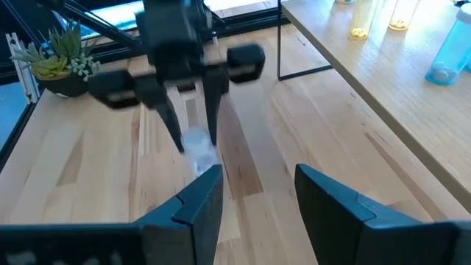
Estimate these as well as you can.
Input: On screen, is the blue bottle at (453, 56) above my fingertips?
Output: yes
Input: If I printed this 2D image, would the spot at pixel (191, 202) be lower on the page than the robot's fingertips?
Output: yes
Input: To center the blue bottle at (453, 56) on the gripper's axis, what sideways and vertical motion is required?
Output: right by 16.8 centimeters and up by 4.6 centimeters
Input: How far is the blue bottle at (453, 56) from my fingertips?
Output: roughly 20.7 centimeters
